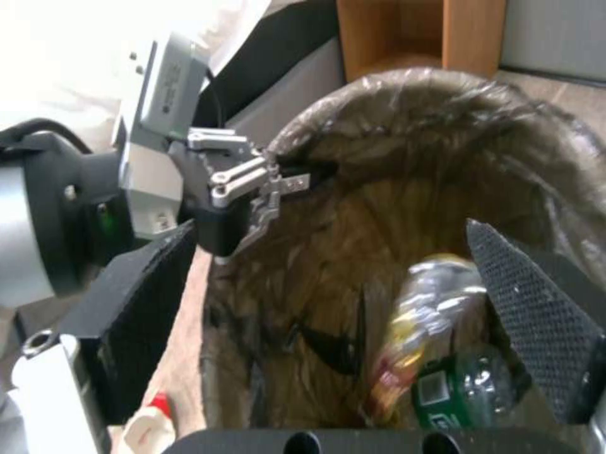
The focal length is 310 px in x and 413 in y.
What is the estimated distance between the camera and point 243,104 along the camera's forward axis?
0.895 m

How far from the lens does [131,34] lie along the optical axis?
661 millimetres

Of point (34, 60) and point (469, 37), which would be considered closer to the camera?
point (34, 60)

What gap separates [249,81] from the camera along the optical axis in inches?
34.68

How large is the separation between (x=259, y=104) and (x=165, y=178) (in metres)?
0.765

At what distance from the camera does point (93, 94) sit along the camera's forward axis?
0.669m

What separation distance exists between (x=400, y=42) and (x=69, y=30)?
102.3cm

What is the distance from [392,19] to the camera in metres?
1.100

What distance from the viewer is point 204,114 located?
0.832 m

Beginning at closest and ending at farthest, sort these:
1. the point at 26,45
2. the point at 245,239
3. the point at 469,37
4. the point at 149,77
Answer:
1. the point at 149,77
2. the point at 245,239
3. the point at 26,45
4. the point at 469,37

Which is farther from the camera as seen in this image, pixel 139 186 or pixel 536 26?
pixel 536 26

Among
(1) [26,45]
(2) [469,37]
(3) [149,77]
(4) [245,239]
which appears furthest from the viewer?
(2) [469,37]

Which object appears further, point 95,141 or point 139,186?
point 95,141

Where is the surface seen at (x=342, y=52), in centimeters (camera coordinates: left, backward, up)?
(-12.9, -102.5, 44.1)

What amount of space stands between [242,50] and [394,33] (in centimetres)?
60.2

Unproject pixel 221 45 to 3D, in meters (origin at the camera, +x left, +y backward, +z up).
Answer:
(0.204, -0.764, 0.342)

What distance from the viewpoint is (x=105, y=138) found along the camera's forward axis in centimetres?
69.9

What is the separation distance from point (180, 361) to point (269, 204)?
55.7cm

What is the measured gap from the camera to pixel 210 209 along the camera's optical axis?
205 mm

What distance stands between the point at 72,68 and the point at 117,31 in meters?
0.108

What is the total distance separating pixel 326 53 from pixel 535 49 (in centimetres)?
62.6

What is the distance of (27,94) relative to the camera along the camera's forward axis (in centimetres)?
61.8

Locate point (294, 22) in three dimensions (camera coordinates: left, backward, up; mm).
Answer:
(28, -908, 458)
